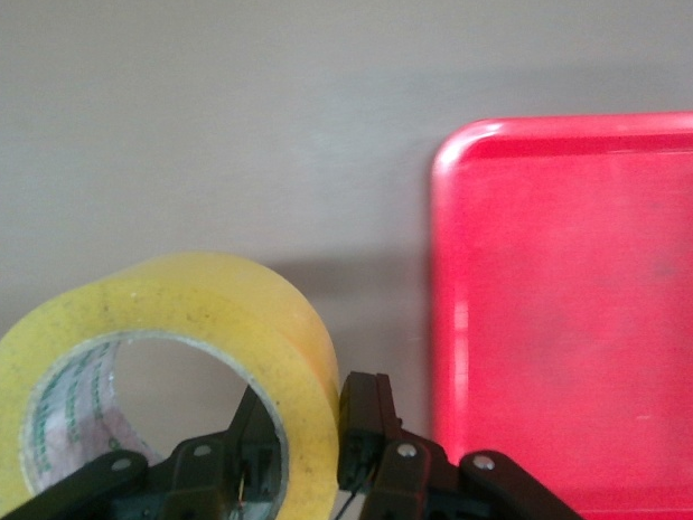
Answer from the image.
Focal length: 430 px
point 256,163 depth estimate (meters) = 0.316
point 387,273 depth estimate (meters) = 0.325
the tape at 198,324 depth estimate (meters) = 0.113
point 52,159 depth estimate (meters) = 0.316
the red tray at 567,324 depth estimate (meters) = 0.329
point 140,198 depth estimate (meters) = 0.320
